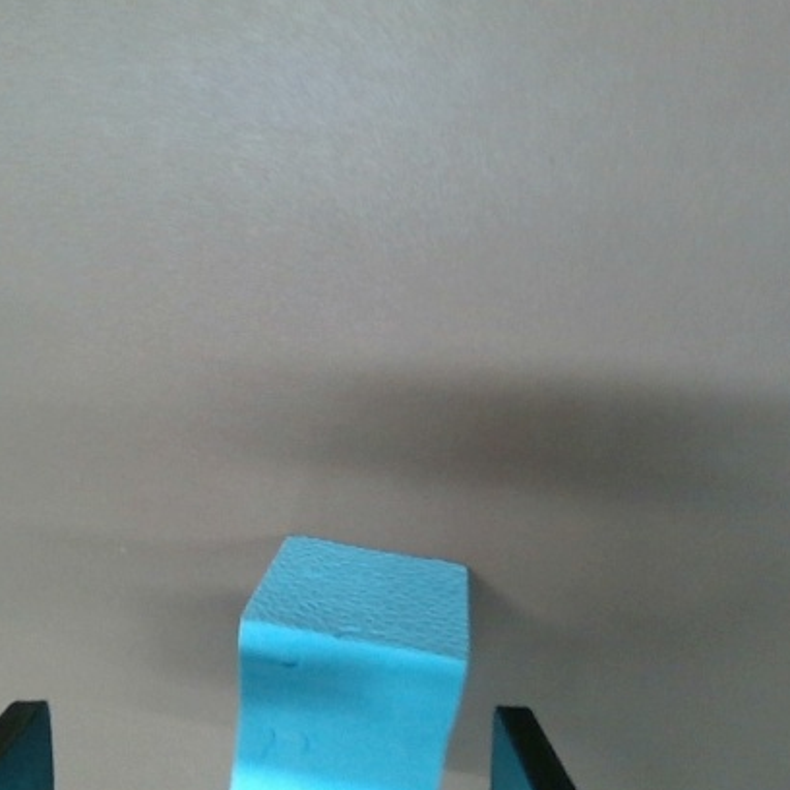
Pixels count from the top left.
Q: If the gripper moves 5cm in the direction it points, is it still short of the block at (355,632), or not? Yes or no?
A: no
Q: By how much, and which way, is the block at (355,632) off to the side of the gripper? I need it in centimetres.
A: right by 2
